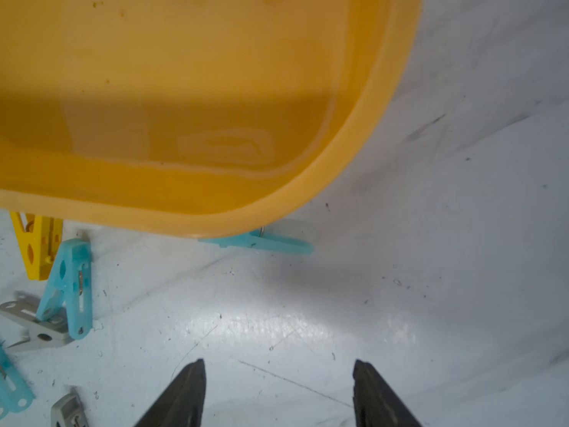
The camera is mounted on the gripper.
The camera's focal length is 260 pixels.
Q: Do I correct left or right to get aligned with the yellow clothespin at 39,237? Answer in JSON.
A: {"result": "left"}
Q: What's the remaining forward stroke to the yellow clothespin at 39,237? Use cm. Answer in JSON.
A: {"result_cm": 6.6}
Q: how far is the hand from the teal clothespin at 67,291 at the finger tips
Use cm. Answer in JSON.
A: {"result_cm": 13.5}
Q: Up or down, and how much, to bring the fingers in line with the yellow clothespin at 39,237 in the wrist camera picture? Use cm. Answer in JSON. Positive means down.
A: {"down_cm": -1.9}
